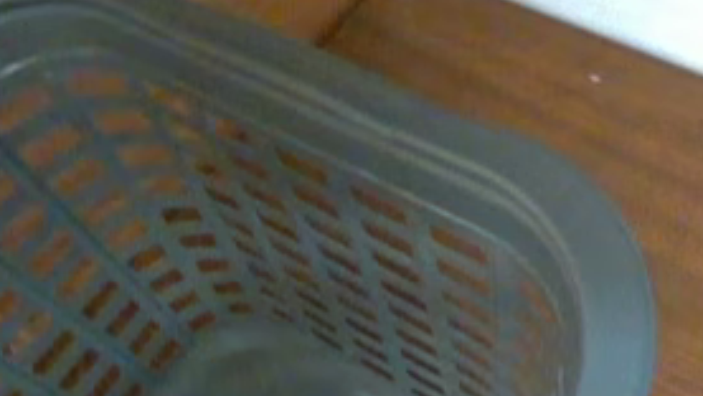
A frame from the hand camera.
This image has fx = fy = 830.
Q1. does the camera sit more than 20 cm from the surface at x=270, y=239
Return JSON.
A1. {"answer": true}

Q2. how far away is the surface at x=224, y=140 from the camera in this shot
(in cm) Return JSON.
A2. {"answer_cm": 33.8}

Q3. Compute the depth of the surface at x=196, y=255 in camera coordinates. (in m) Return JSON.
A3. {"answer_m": 0.481}

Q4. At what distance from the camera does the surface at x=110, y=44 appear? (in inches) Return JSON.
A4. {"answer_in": 13.2}

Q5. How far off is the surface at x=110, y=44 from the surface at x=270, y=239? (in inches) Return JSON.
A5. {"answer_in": 4.7}

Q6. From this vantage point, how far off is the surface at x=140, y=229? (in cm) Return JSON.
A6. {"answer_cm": 45.4}

